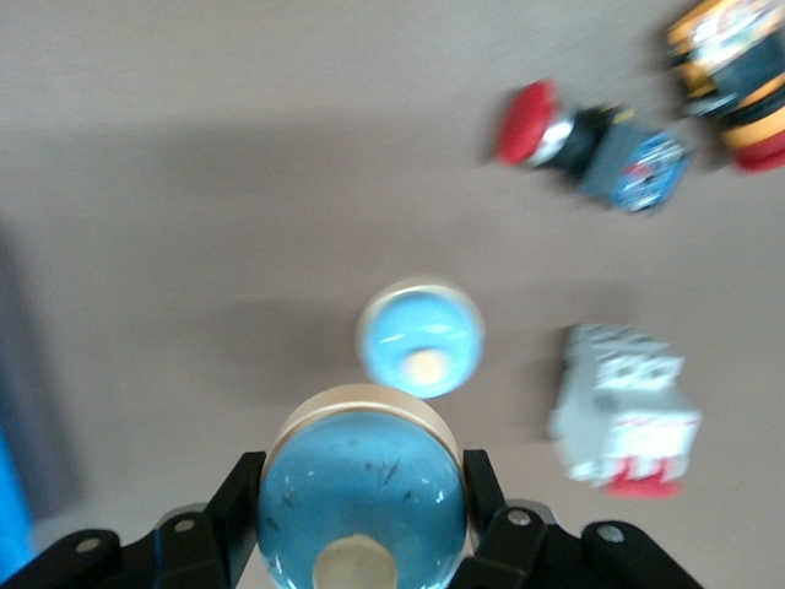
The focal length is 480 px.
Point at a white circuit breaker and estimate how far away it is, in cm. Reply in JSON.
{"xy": [626, 423], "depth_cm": 22.1}
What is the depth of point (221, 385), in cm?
28.3
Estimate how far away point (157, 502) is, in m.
0.317
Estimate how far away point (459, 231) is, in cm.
24.9
